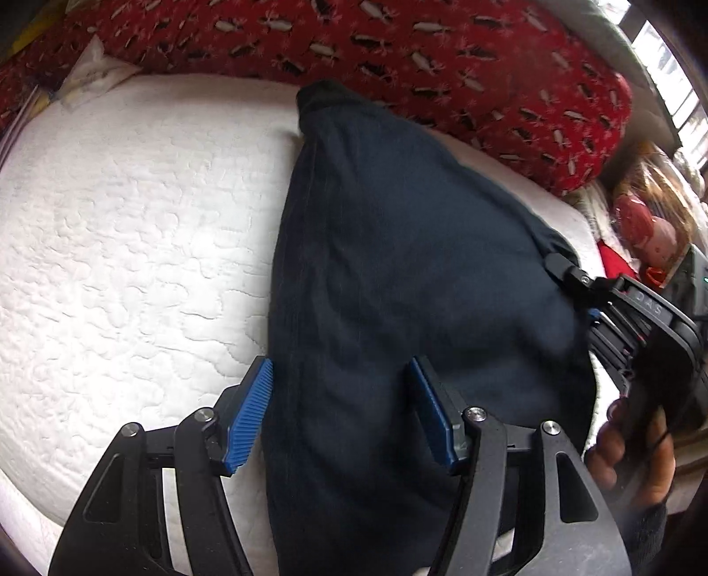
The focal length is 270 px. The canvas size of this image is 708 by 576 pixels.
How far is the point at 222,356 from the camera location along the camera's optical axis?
0.14 m

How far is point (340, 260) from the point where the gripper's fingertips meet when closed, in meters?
0.05

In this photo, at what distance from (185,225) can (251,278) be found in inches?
2.69

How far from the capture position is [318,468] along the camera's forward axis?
9.5cm

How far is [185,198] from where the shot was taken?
0.18 metres

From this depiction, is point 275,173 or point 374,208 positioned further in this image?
point 275,173

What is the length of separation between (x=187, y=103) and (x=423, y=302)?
350 mm

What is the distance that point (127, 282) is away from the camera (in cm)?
14.0

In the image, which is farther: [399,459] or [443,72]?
[443,72]

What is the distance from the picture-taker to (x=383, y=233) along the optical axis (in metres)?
0.15

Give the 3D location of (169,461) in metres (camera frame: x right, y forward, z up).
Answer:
(-0.051, 0.057, -0.050)

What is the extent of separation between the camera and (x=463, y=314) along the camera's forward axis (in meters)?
0.13

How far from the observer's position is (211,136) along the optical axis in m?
0.21

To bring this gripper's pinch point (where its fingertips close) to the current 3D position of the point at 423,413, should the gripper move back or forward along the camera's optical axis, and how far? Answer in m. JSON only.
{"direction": "back", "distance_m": 0.039}

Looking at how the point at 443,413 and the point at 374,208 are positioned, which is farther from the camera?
the point at 374,208

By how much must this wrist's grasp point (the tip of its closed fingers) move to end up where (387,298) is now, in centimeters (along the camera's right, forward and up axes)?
(2.2, 0.1, 3.1)

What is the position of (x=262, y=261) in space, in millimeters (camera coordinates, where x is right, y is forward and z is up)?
(-52, 170, 19)

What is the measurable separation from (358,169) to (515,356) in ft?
0.48

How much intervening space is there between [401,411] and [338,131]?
7.28 inches

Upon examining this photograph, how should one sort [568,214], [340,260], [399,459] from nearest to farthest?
[399,459] < [340,260] < [568,214]

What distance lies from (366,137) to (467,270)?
120 mm

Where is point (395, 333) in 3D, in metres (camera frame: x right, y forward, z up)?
(0.025, 0.125, -0.020)

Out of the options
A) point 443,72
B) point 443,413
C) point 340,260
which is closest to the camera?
point 443,413

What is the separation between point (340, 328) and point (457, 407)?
6.2 centimetres

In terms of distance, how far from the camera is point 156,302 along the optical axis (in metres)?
0.14

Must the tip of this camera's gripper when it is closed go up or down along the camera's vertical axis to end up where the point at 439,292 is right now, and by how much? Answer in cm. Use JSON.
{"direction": "up", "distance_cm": 3.4}

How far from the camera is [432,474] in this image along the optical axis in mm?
97
